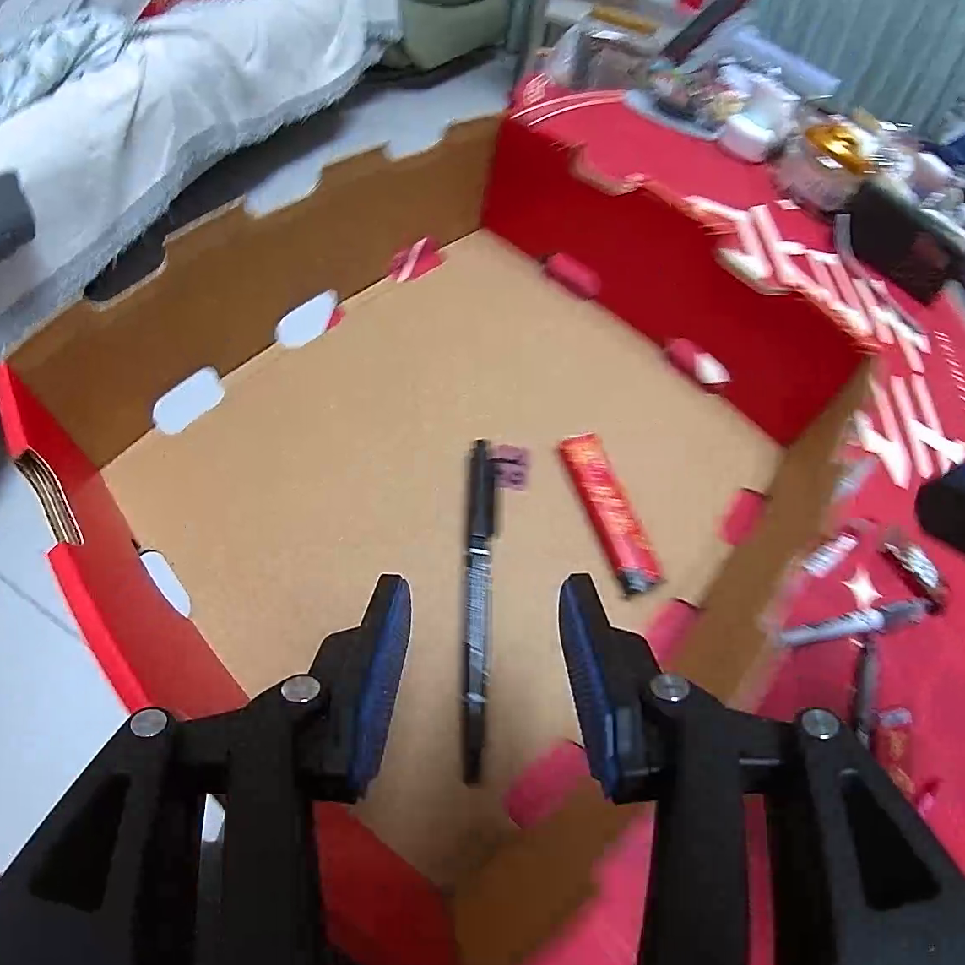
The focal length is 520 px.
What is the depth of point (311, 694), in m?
0.076
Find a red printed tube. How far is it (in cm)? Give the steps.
Pixel: (610, 513)
Opposite edges: (575, 436), (646, 591)
Size in the image = sqrt((646 - 575)^2 + (591 - 436)^2) = 170 px
Actual size ≈ 7.4 cm
Depth = focal length * actual size / size in the image = 520 * 7.4 / 170 = 22.6 cm
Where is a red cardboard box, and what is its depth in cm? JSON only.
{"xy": [665, 256], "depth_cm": 24.1}
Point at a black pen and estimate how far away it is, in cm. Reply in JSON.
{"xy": [479, 509], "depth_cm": 20.8}
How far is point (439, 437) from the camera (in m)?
0.234
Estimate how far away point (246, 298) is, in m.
0.216
